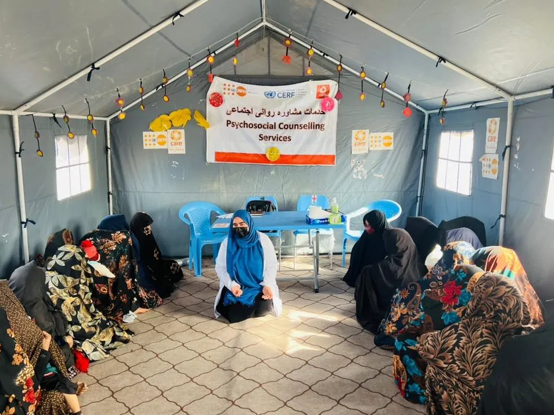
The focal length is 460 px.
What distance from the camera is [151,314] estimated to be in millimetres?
4012

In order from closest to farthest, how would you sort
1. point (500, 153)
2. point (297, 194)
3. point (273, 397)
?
point (273, 397), point (500, 153), point (297, 194)

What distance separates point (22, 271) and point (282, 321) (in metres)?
2.01

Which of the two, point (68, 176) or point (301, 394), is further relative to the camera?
point (68, 176)

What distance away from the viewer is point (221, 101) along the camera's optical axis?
533 cm

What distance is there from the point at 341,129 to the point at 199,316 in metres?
2.79

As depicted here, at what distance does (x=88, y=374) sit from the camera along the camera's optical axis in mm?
3024

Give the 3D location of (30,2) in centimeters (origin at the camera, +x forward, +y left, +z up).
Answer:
(211, 112, 93)

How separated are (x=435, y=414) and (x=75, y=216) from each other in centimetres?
373

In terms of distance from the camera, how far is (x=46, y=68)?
2.93 m

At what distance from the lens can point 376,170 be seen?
222 inches

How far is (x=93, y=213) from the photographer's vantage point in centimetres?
508

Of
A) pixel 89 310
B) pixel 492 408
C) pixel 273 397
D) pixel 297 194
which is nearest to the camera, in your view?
pixel 492 408

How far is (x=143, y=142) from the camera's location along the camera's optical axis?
5399 millimetres

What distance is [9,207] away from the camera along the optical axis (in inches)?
131

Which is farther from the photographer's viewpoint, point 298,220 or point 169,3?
point 298,220

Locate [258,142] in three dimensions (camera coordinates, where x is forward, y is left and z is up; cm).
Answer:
(544, 21, 76)

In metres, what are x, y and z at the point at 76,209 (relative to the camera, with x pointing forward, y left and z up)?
(4.63, 2.01, -0.02)

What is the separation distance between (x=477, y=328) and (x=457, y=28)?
1753 mm

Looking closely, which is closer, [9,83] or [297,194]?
[9,83]

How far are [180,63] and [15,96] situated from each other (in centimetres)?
191

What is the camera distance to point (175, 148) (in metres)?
5.43

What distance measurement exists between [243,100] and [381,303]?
2884 millimetres
